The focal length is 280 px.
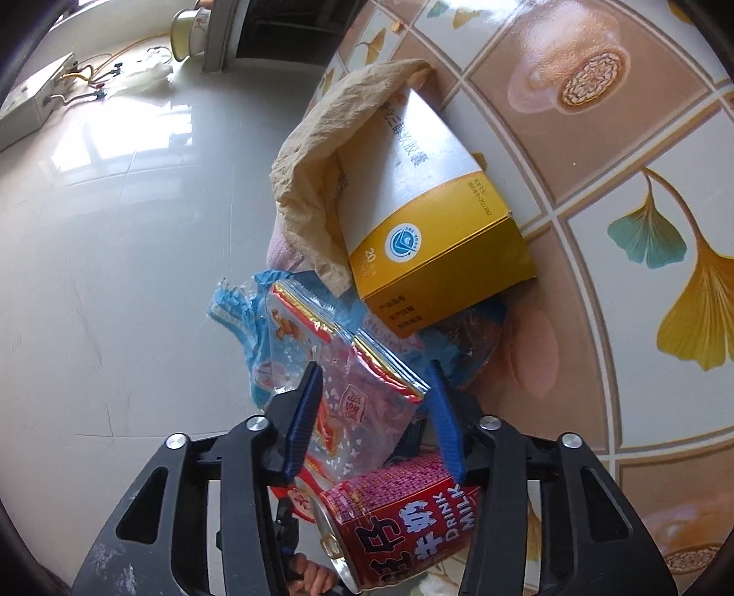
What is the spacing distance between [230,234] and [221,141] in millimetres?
302

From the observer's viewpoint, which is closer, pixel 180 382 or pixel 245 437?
pixel 245 437

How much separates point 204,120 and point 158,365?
26.07 inches

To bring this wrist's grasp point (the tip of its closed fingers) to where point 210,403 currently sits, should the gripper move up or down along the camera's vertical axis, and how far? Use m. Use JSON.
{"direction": "down", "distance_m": 0.151}

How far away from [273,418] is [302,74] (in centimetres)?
113.5

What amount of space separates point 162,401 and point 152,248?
0.310 meters

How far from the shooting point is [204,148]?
1.818 feet

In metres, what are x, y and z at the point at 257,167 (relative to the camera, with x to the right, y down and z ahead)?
(-0.296, -0.337, 0.608)

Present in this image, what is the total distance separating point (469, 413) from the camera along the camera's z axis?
8.0cm

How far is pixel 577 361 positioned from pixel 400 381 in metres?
0.080

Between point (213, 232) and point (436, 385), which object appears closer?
point (436, 385)

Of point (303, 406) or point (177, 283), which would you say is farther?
point (177, 283)

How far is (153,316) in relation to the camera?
42.1 cm

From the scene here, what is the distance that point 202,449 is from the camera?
0.201 feet

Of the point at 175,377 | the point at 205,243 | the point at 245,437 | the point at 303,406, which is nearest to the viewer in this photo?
the point at 245,437

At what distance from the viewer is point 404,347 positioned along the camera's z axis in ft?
0.448

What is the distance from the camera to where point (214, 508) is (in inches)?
14.16

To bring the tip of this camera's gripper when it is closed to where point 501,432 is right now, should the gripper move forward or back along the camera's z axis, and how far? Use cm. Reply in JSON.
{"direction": "back", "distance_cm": 6.2}

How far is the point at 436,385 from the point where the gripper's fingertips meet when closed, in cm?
3.6

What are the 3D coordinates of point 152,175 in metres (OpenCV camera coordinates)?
(-0.541, -0.307, 0.476)

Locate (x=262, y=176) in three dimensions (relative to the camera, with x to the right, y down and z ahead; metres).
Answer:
(-0.277, -0.306, 0.606)

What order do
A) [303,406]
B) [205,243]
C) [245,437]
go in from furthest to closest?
[205,243] > [303,406] > [245,437]

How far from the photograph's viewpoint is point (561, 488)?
4.6 cm

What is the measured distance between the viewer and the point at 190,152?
1.752 ft

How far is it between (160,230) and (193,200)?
103 millimetres

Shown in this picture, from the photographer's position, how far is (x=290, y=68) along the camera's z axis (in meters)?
0.737

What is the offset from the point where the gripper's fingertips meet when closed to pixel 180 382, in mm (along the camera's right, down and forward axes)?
(-360, 113, 286)
